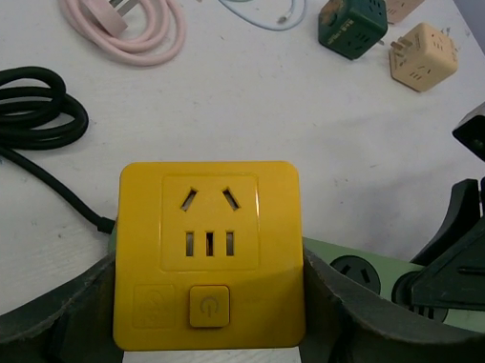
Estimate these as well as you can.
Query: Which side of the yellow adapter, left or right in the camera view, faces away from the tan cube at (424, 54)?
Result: left
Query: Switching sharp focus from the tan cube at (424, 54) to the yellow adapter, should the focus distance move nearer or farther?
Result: nearer
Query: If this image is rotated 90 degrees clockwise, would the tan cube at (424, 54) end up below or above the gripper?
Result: below
